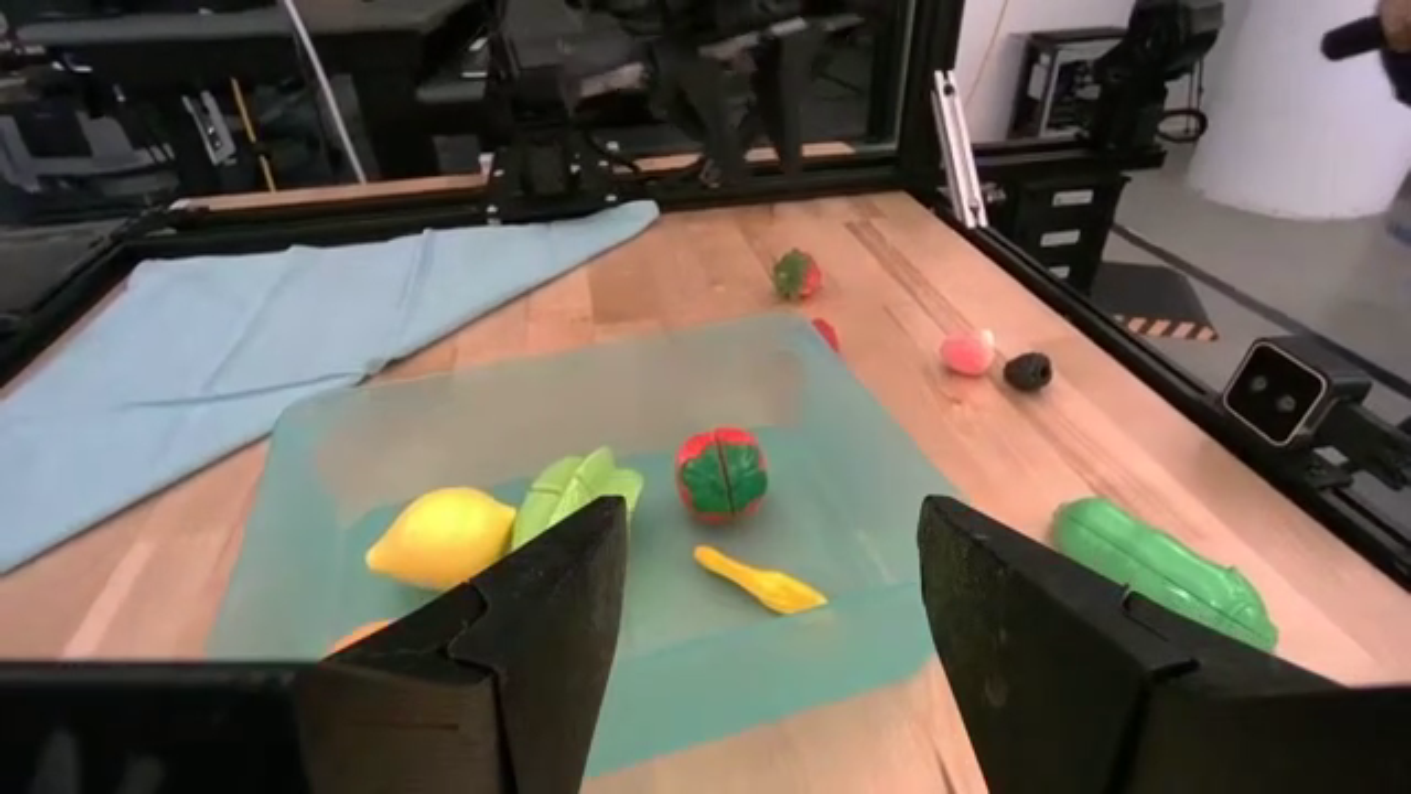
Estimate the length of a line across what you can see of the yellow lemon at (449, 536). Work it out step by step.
Actual span: about 4.8 cm
Opposite edges: (405, 581), (489, 497)
Span in pixels = sqrt((489 - 405)^2 + (581 - 497)^2) = 119 px
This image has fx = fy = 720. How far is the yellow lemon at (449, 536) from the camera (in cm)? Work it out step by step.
Distance from the camera = focal length * actual span / span in pixels = 720 * 4.8 / 119 = 29.0 cm
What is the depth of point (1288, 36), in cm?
262.5
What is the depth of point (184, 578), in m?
0.323
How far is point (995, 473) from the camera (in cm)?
36.9
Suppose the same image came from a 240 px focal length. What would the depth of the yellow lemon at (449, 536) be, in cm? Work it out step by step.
Distance from the camera = focal length * actual span / span in pixels = 240 * 4.8 / 119 = 9.7 cm
